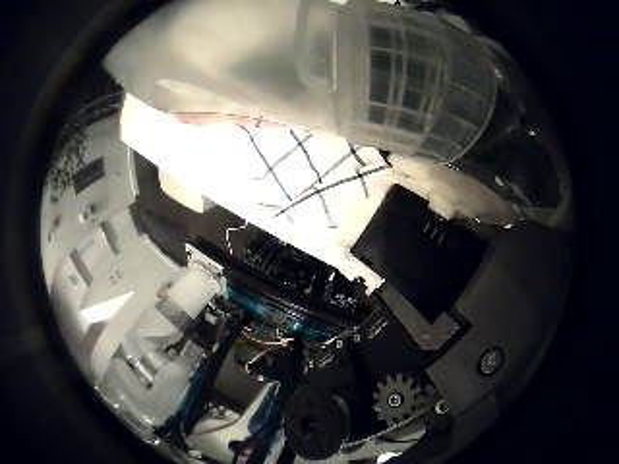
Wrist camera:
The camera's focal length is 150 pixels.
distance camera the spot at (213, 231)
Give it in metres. The camera is 1.232 metres from the spot at (213, 231).
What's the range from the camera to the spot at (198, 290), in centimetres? I'd estimate 27.8 centimetres.
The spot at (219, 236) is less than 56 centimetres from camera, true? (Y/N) N
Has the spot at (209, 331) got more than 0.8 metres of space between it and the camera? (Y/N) N
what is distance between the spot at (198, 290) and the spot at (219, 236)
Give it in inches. It comes to 44.0 inches.
